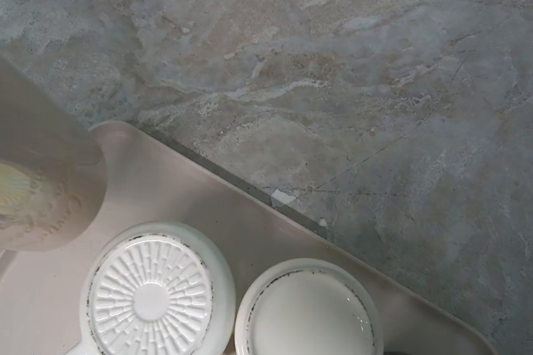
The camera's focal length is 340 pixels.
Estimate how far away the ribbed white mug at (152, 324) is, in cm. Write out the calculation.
Physical size ≈ 8.5 cm
Edges: (81, 293), (220, 354)
Size in pixels = √((220 - 81)² + (354 - 293)²) = 152 px
Depth = focal length · physical size / size in pixels = 340 · 8.5 / 152 = 19.0 cm
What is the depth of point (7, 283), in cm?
29.0
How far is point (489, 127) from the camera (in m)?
0.29
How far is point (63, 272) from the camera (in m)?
0.29
